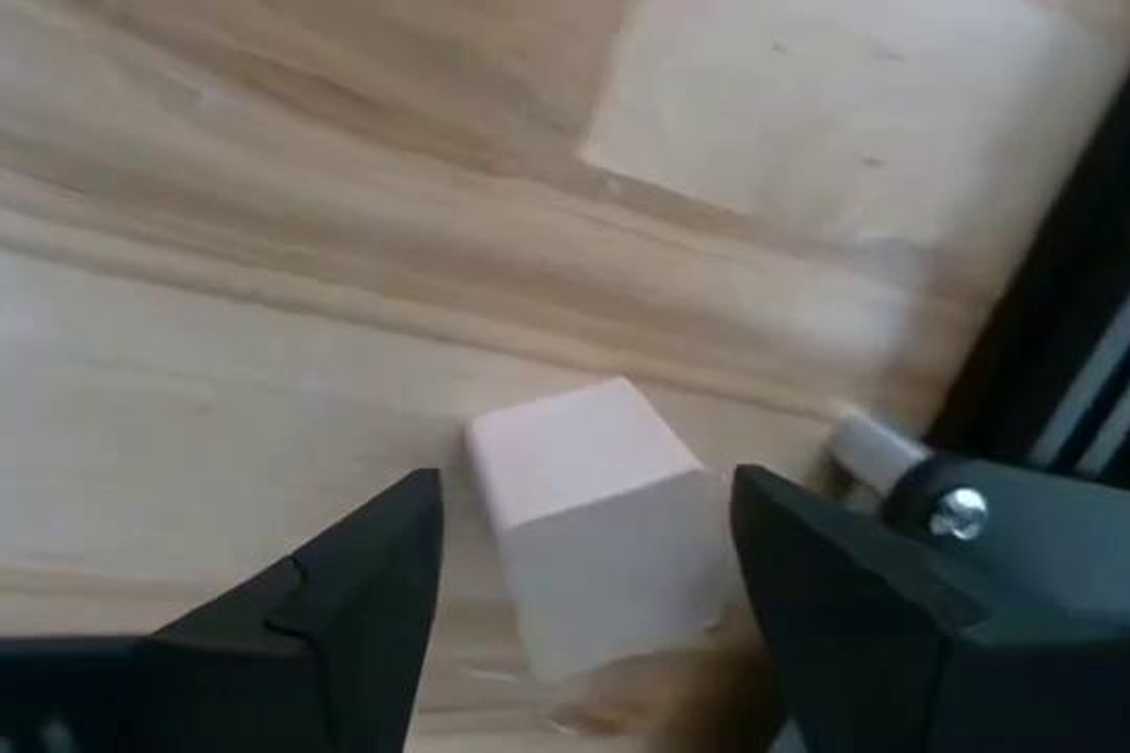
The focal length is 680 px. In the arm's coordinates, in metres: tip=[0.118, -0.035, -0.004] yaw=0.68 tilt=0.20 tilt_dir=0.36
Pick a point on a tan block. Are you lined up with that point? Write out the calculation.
Tan block: at (599, 513)
Going straight down, the gripper lands at: (596, 495)
Error right in the picture ≈ -0.003 m
Error up in the picture ≈ 0.008 m (as if seen from straight overhead; perspective puts the point's pixel below the landing spot)
Picture right, in the arm's axes = (cos(yaw), sin(yaw)) = (cos(0.68), sin(0.68)) = (0.778, 0.629)
Picture up, in the arm's axes = (-sin(yaw), cos(yaw)) = (-0.629, 0.778)
Move = error right × picture right + error up × picture up = -0.003 × (0.778, 0.629) + 0.008 × (-0.629, 0.778) = (-0.007, 0.004) m
Target = tip + move = (0.118, -0.035) + (-0.007, 0.004) = (0.111, -0.031) m
Length of the move = √((-0.007)² + 0.004²) = 0.008 m
Lined up (within 0.02 m)? 0.008 < 0.02, so yes
